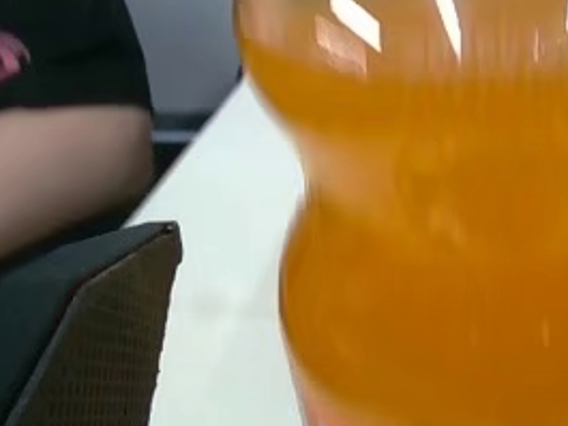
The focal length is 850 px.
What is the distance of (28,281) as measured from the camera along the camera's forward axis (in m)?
0.081

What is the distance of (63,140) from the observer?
555 millimetres

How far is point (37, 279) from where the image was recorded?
81 mm

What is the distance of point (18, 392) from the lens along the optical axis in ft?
0.220

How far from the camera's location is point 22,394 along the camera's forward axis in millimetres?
67

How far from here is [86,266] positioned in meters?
0.084

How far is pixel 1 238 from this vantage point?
0.528 meters

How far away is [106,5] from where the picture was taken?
58.4 centimetres

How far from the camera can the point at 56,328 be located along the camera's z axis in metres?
0.074
